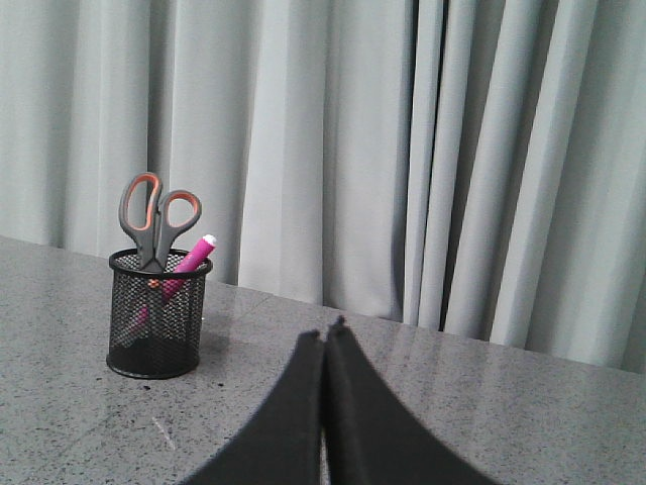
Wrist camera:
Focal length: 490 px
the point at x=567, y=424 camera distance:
45.4cm
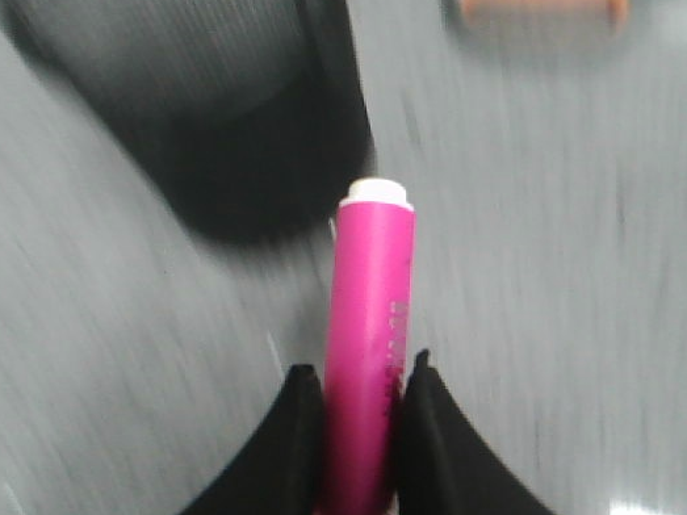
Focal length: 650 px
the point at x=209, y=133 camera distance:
17.6cm
